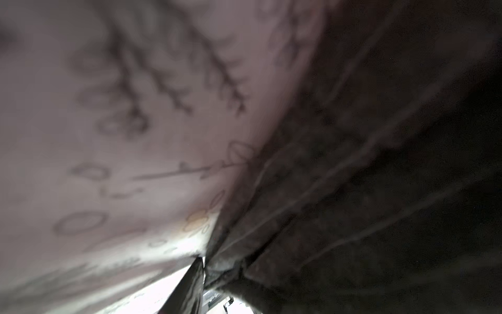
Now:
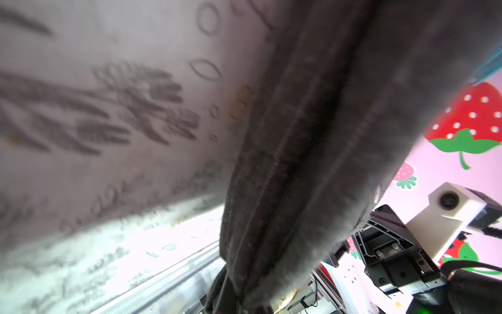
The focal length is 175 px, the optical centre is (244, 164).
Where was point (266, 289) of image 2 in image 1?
moved
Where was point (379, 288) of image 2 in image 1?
out of view
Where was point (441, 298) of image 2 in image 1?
out of view
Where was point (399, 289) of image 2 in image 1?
out of view
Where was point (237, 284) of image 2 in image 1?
on the gripper
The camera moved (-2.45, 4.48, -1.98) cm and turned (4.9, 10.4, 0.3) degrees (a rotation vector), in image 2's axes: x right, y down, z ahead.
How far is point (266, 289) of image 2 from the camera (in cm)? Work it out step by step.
Same point in image 1: it moved, so can't triangulate
Depth ≈ 6.5 cm
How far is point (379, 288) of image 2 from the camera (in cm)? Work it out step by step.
Same point in image 1: out of view, so can't triangulate
Depth ≈ 21.4 cm
